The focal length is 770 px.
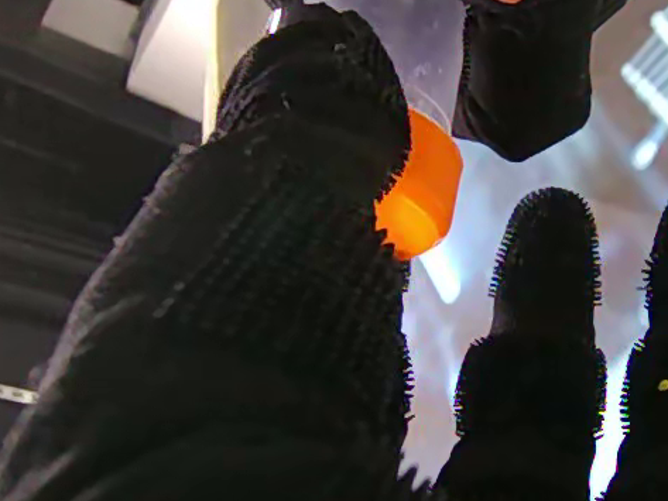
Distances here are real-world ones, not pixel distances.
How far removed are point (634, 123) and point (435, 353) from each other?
0.408 meters

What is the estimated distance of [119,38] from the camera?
4.486m

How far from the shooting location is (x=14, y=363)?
3032 millimetres

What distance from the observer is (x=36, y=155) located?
406.9 centimetres

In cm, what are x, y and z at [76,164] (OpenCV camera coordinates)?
(-123.1, -43.2, 413.3)

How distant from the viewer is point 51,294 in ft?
11.238

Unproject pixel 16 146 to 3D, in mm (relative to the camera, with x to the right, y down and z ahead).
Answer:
(-1473, -504, 4035)

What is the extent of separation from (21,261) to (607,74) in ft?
9.949

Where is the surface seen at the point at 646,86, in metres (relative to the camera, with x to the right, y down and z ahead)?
(0.375, -0.198, 0.873)

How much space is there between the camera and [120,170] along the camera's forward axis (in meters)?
4.185

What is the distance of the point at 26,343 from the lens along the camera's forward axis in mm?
3145

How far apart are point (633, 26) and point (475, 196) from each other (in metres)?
0.315

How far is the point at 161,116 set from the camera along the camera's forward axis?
13.936ft

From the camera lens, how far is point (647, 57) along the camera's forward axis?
0.883 meters

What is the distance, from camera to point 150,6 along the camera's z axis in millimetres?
4383
